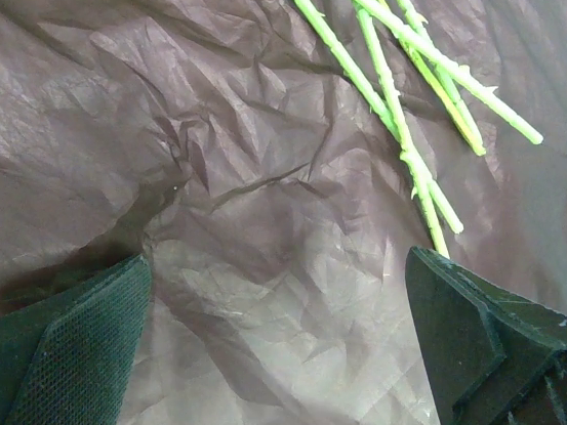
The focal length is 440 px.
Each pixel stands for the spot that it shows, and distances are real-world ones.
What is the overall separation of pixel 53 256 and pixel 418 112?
159 millimetres

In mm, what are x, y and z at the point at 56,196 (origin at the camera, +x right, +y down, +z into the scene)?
(-68, -5, 133)

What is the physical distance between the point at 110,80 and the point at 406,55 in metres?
0.13

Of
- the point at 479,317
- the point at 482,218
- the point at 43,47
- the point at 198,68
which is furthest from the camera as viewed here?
the point at 482,218

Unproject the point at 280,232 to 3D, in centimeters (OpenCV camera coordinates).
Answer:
(-0.1, 0.8, 17.3)

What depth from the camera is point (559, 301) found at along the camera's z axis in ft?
0.85

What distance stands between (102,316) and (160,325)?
0.05m

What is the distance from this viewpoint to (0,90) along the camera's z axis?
0.12m

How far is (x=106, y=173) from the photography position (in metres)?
0.14

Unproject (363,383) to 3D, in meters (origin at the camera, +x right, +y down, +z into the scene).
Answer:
(0.036, 0.076, 0.199)

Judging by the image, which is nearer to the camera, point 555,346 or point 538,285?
point 555,346

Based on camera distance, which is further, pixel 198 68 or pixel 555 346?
pixel 198 68

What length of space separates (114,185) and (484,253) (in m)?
0.18

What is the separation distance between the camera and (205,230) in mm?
159

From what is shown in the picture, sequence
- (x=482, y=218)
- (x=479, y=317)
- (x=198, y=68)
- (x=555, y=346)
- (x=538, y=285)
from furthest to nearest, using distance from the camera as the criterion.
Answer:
(x=538, y=285) → (x=482, y=218) → (x=198, y=68) → (x=479, y=317) → (x=555, y=346)

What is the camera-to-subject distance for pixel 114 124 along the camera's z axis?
139 millimetres

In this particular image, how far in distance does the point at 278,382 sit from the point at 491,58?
18.5cm

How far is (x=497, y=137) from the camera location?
22.7 centimetres

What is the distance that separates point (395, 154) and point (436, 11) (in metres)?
0.07

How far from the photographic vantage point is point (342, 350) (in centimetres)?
19.2

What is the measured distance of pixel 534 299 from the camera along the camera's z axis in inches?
9.77

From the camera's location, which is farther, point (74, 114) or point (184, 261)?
point (184, 261)

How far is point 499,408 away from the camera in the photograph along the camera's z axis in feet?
0.29
